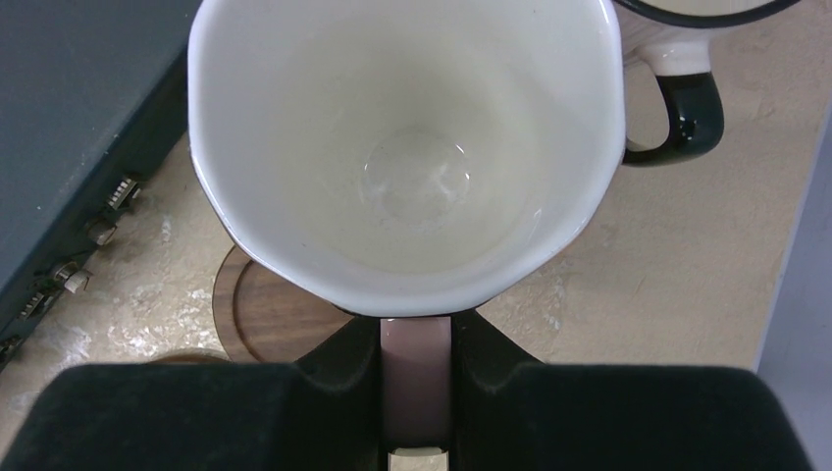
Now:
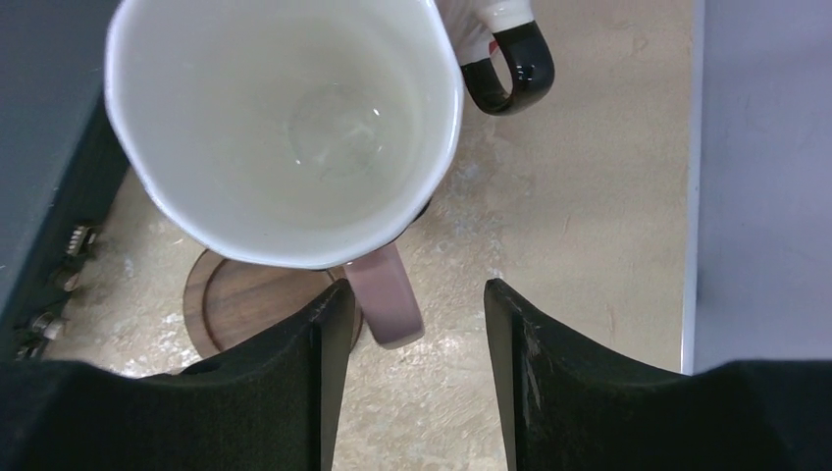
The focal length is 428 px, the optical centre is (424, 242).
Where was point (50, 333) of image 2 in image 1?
[71, 285]
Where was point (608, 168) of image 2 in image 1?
[698, 236]
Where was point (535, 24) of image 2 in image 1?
[711, 74]
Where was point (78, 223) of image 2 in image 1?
[127, 175]
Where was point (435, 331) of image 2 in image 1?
hidden
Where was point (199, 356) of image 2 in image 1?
[218, 340]
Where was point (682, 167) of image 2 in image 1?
[777, 252]
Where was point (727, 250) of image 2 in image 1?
[799, 349]
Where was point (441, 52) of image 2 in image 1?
moved
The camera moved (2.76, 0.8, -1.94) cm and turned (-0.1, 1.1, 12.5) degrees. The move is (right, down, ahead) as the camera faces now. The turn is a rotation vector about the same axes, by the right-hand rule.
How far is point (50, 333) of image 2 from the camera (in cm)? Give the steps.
In image 1: (71, 285)
Lens distortion: small
With the camera's turn undone = (71, 285) rotated by (0.1, -1.1, -12.5) degrees = (75, 362)
Parallax in y = 362 − 333 = 29 px
Pixels from centre = 362 − 242 = 120 px
Depth = (focal length × move down − pixels from centre × move ahead) ÷ parallax = (428 × 0.8 − 120 × (-1.94)) ÷ 29 = (342.4 − (-232.8)) ÷ 29 = 575.2 ÷ 29 = 19.8 cm
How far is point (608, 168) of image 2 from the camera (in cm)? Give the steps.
In image 1: (698, 236)
Lens distortion: small
With the camera's turn undone = (698, 236) rotated by (0.1, -1.1, -12.5) degrees = (679, 178)
Parallax in x = 679 − 608 = 71 px
Pixels from centre = 679 − 424 = 255 px
Depth = (focal length × move right − pixels from centre × move ahead) ÷ parallax = (428 × 2.76 − 255 × (-1.94)) ÷ 71 = (1181.28 − (-494.7)) ÷ 71 = 1675.98 ÷ 71 = 23.6 cm
